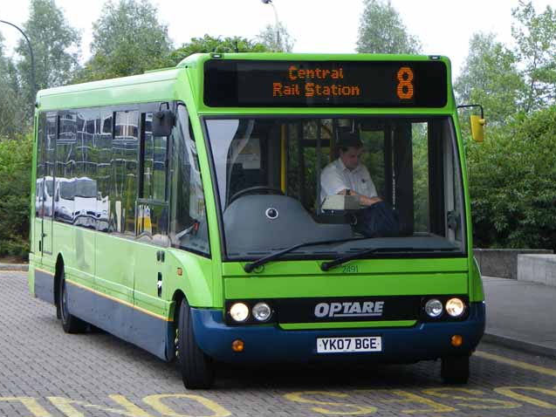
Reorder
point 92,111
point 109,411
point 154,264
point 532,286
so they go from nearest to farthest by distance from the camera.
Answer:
point 109,411 < point 154,264 < point 92,111 < point 532,286

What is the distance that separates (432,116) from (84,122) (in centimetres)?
512

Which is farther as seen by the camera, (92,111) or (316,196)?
(92,111)

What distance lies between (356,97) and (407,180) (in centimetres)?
75

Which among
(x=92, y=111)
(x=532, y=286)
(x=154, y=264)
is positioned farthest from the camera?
(x=532, y=286)

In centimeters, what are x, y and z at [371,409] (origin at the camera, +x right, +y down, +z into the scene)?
(64, 137, 930)

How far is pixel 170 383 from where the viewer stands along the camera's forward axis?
35.4 feet

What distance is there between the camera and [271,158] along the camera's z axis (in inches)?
400

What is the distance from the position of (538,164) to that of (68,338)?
13.4 meters

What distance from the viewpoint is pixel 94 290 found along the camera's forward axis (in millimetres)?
13619

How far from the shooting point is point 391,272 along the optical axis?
10.1 m

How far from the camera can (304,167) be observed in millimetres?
10226

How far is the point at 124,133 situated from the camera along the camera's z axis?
12689 mm

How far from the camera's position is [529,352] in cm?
1302

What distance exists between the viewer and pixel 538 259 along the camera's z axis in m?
21.0

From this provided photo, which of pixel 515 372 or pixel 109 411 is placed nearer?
pixel 109 411

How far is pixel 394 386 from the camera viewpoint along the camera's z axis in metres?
10.6

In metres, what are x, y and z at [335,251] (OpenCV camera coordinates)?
(0.42, 0.32, 10.02)

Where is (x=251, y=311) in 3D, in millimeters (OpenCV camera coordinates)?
(-189, 748, 9860)

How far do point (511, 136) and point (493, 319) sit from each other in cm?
1194

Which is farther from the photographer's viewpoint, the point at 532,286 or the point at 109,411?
the point at 532,286

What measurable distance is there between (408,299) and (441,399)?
80cm

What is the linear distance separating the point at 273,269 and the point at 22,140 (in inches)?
1037
